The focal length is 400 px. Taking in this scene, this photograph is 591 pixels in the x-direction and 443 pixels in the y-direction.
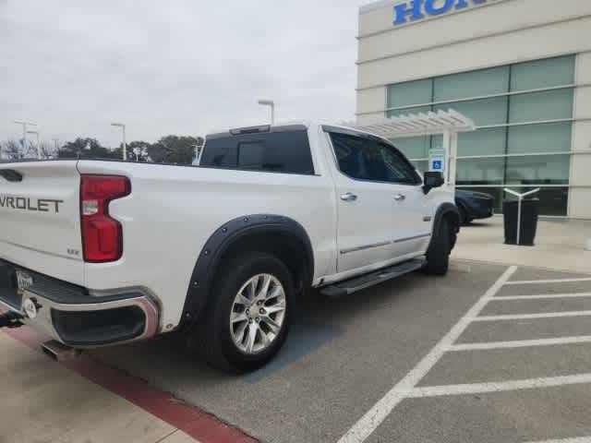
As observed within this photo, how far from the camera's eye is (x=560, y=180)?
14344 millimetres

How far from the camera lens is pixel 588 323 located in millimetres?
3906

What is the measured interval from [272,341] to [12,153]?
664 centimetres

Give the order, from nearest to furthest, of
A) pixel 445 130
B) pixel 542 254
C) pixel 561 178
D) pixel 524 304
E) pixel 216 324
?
pixel 216 324, pixel 524 304, pixel 542 254, pixel 445 130, pixel 561 178

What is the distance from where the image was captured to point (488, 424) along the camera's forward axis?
227 centimetres

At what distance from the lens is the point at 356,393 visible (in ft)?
8.48

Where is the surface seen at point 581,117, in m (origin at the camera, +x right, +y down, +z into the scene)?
(9.88, -3.59, 13.82)

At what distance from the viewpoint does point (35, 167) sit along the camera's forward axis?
225 centimetres

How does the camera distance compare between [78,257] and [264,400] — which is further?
[264,400]

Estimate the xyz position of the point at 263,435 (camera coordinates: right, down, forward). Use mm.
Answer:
(-172, 1155, 2160)

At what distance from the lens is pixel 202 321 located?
8.23ft

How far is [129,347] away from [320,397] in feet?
5.58

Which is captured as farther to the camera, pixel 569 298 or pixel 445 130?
pixel 445 130

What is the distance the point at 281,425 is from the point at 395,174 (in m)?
3.09

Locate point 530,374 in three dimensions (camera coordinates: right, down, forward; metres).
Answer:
(1.68, 1.09, 2.86)

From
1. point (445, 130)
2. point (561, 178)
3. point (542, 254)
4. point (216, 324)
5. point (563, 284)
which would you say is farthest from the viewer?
point (561, 178)

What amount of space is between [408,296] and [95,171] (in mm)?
3810

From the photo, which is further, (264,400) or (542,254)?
(542,254)

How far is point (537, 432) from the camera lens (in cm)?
219

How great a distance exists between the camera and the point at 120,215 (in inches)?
79.1

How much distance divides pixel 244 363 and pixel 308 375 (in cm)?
47

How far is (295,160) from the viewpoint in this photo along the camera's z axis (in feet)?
11.5

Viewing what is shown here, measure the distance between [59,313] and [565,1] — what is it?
17.9 metres
